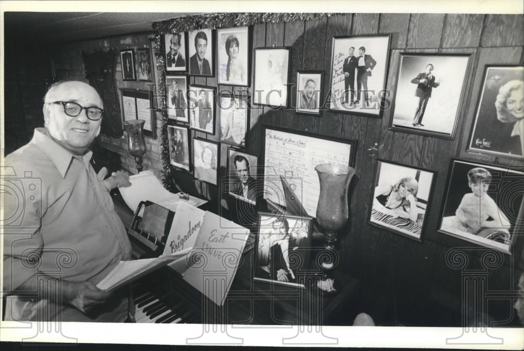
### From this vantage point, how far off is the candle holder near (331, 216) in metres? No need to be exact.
1.00

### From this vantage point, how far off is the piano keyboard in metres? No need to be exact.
1.10

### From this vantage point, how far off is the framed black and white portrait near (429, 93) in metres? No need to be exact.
0.88

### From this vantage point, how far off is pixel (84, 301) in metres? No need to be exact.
1.00

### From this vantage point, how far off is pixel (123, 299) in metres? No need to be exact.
1.10

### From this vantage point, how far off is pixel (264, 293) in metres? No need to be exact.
1.04

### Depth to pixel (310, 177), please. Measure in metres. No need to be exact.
1.09

